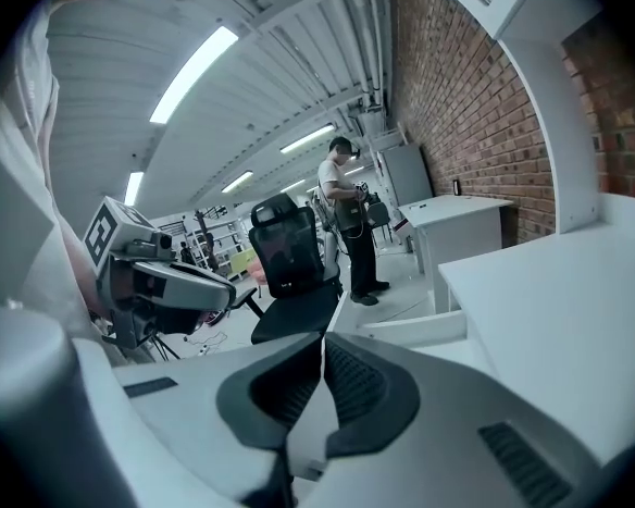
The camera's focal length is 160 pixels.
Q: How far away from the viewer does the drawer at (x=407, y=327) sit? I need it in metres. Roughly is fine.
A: 0.4
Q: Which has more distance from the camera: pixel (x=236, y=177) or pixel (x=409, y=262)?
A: pixel (x=236, y=177)
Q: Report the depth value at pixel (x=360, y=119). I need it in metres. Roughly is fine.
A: 2.8
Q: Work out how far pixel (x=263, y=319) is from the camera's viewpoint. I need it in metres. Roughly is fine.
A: 1.0
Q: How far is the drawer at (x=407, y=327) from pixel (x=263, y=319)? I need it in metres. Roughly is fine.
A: 0.9
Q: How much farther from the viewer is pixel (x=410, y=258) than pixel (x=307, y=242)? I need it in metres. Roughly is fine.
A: 1.0
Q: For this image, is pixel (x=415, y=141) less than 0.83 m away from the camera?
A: No
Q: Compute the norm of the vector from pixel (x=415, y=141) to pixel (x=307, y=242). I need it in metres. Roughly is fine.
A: 2.3
